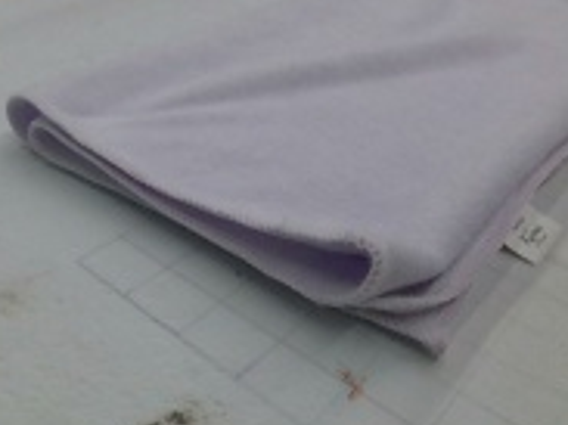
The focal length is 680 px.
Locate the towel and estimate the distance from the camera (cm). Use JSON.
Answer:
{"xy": [346, 116], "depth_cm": 32.2}

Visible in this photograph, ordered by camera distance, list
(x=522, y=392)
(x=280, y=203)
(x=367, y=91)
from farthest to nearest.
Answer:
1. (x=367, y=91)
2. (x=280, y=203)
3. (x=522, y=392)

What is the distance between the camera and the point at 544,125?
30.9 centimetres

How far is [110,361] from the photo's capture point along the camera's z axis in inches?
7.40

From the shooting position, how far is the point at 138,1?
0.45 metres

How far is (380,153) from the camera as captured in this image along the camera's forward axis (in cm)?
29.5

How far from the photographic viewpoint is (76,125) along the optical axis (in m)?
0.27

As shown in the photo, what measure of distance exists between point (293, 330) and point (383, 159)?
109 millimetres

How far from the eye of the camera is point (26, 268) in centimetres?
21.6

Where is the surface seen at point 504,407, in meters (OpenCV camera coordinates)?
(0.059, 0.053, 0.194)

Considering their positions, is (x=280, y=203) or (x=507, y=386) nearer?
(x=507, y=386)

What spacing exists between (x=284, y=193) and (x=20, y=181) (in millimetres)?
104

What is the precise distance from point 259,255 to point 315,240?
0.02 m

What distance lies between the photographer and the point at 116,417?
0.17 meters

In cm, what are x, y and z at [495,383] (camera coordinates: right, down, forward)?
(5.9, 4.8, 20.2)

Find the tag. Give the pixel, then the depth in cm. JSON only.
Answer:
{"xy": [532, 234], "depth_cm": 26.4}

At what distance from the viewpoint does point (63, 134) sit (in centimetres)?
25.7

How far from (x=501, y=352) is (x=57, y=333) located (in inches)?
5.21

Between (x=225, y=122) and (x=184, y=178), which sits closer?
(x=184, y=178)
